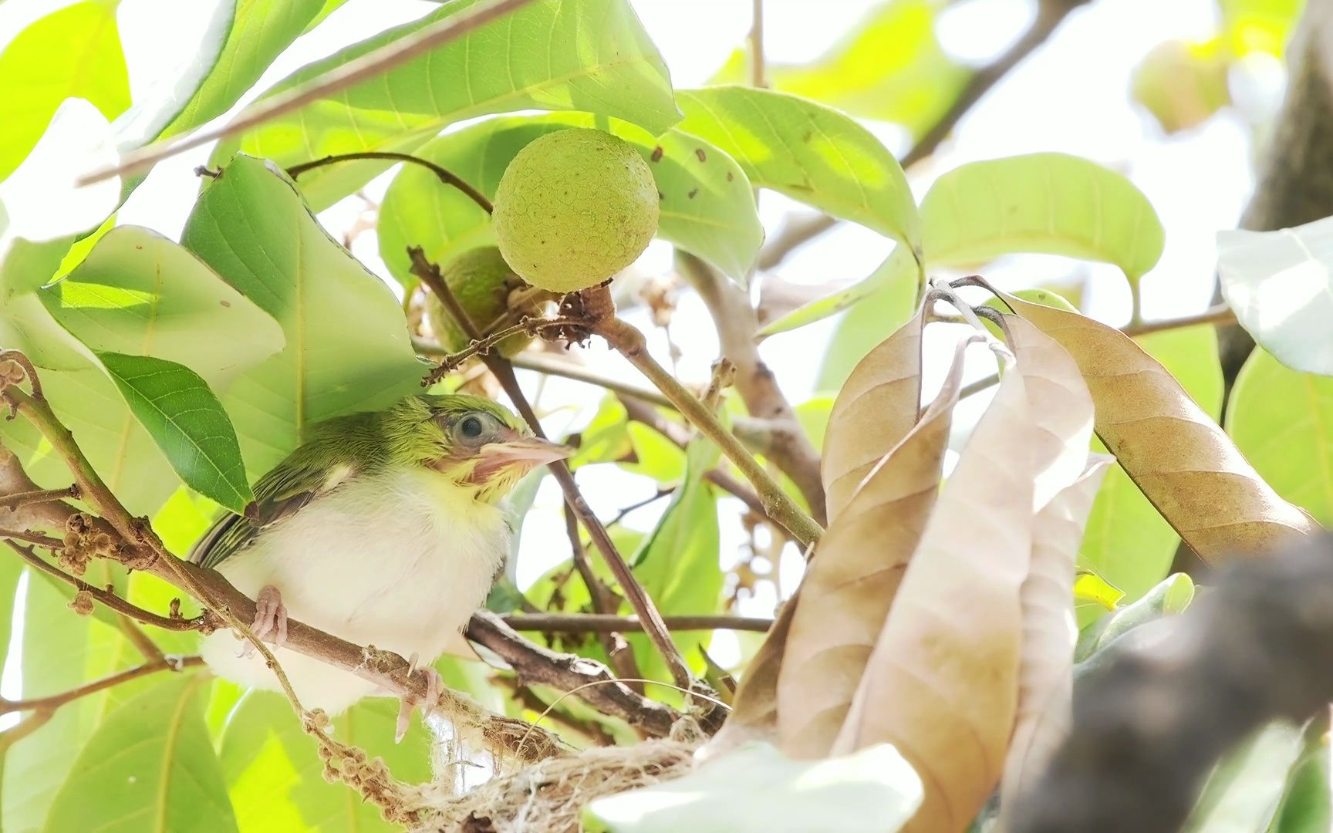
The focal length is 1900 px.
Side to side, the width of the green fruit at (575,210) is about 3.0 cm.
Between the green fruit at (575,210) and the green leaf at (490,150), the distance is 7.2 cm.
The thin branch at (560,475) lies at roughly 42.1 cm from the camera.
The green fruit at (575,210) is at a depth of 33.7 cm.
